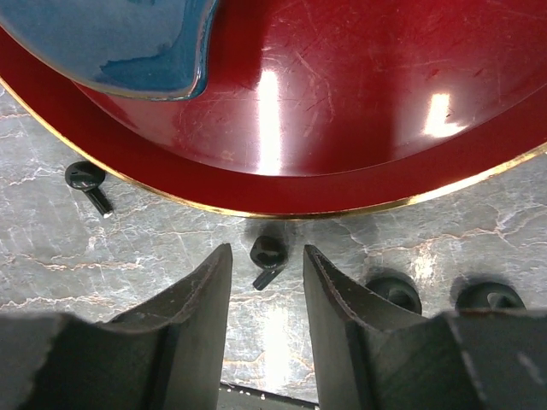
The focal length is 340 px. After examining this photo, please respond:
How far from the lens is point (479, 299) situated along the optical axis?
0.136 metres

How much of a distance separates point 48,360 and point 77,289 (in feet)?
0.697

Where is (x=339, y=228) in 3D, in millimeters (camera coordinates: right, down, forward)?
(31, 10, 151)

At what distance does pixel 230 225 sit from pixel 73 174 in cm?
8.3

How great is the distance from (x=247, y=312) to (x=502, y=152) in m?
0.137

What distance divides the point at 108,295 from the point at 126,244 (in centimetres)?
4.4

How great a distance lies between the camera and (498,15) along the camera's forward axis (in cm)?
10.7

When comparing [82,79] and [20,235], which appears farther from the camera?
[20,235]

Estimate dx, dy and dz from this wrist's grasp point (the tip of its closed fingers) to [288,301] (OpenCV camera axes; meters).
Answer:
(0.010, 0.028, 0.022)

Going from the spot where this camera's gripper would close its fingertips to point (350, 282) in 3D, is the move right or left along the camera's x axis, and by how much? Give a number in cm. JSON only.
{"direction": "right", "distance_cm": 2.5}

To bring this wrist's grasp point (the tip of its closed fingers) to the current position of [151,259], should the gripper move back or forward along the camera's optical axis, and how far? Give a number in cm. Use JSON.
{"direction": "forward", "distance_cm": 3.8}

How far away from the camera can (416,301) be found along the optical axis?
145 millimetres

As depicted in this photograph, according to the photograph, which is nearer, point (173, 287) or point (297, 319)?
point (173, 287)

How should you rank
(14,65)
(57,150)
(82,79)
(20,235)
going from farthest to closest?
(20,235) > (57,150) > (14,65) > (82,79)

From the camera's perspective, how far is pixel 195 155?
0.154 meters

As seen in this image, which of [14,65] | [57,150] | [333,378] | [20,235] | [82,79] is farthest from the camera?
[20,235]

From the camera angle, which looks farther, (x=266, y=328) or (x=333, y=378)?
(x=266, y=328)

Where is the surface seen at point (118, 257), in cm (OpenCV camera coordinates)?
(-8.9, 3.0, 19.4)

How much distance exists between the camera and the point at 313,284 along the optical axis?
4.34 inches

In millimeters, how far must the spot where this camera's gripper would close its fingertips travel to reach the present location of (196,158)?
54

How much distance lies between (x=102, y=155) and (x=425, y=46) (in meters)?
0.133

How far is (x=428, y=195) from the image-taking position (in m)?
0.109

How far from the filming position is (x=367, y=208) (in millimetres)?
116

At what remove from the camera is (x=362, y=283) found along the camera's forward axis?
0.156m

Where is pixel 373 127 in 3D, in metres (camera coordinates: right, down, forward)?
(0.039, -0.030, 0.129)

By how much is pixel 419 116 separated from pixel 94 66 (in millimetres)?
119

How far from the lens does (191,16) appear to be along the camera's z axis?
105 millimetres
